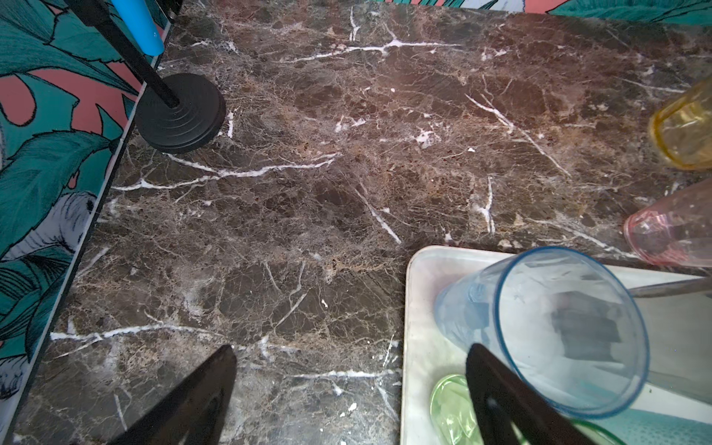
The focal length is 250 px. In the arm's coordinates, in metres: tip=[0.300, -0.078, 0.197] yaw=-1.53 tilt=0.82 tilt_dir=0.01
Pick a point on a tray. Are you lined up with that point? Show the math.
Tray: pixel (434, 359)
Spot straight below the gripper: (344, 329)
Gap right in the picture ≈ 0.092 m
Gap up in the picture ≈ -0.026 m
Picture right, in the arm's axes = (cos(yaw), sin(yaw)) = (cos(-1.53), sin(-1.53)) = (0.041, -0.999)
Picture up, in the arm's axes = (-sin(yaw), cos(yaw)) = (0.999, 0.041)
Move = gap right × picture right + gap up × picture up = 0.092 × (0.041, -0.999) + (-0.026) × (0.999, 0.041) = (-0.022, -0.093) m
Target = tip + move = (0.300, -0.078) + (-0.022, -0.093) = (0.278, -0.171) m
Length of the move = √((-0.022)² + (-0.093)²) = 0.096 m
Lined up (within 0.02 m)? 0.096 ≥ 0.02, so no
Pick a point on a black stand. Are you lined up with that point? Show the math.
Black stand: pixel (181, 104)
Spot straight below the gripper: (344, 329)
Gap right in the picture ≈ -0.214 m
Gap up in the picture ≈ 0.254 m
Picture right, in the arm's axes = (cos(yaw), sin(yaw)) = (cos(-1.53), sin(-1.53)) = (0.041, -0.999)
Picture up, in the arm's axes = (-sin(yaw), cos(yaw)) = (0.999, 0.041)
Move = gap right × picture right + gap up × picture up = -0.214 × (0.041, -0.999) + 0.254 × (0.999, 0.041) = (0.245, 0.224) m
Target = tip + move = (0.300, -0.078) + (0.245, 0.224) = (0.545, 0.146) m
Length of the move = √(0.245² + 0.224²) = 0.332 m
Lined up (within 0.02 m)? 0.332 ≥ 0.02, so no
